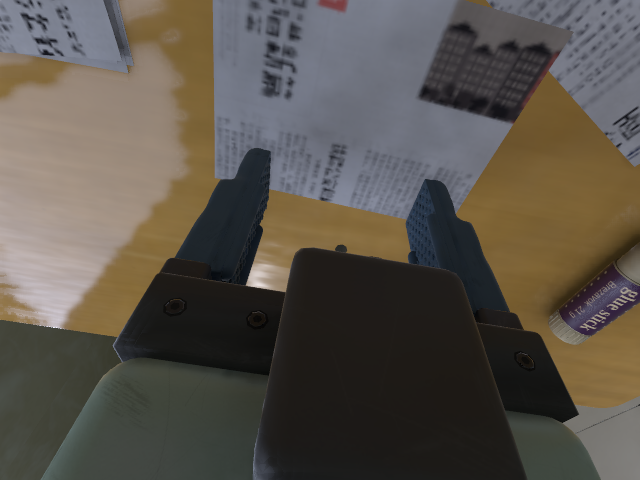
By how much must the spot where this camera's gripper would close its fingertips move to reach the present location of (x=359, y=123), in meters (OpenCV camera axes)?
(0.008, -0.033, 0.001)

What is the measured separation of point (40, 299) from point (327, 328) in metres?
0.355

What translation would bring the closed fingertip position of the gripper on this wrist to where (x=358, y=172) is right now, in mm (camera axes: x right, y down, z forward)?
(10, -12, 19)

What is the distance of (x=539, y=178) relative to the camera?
17.0cm

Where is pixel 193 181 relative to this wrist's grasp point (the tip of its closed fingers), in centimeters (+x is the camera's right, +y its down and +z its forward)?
(-8.6, -1.0, 3.2)

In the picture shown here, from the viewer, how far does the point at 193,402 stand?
5.4cm

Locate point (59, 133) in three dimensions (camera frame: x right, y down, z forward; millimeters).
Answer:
(-143, -58, 174)

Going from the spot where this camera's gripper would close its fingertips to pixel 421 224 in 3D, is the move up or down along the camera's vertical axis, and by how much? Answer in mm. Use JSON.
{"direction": "down", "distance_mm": 18}

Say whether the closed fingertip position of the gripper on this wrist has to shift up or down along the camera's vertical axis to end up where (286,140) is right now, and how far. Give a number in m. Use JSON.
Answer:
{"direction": "up", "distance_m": 0.027}

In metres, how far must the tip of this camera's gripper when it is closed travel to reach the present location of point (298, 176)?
0.035

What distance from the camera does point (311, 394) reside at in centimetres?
3.8

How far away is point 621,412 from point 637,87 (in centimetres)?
185.4

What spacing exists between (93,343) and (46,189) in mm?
1080

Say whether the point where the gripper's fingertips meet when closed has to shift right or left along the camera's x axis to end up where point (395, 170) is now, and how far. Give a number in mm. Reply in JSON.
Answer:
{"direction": "right", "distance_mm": 30}

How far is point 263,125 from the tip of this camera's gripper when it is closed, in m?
0.052

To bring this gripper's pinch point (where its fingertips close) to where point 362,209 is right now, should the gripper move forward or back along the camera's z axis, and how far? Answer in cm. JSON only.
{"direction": "forward", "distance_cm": 3.6}

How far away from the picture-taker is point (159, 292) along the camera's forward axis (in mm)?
70

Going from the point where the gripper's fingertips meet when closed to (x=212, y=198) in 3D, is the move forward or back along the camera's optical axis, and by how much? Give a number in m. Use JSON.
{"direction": "back", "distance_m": 0.044}

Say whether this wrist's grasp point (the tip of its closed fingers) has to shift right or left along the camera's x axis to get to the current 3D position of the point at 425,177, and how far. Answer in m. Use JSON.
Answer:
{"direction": "right", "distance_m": 0.047}

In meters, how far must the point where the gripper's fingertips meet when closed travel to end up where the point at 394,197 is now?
0.043
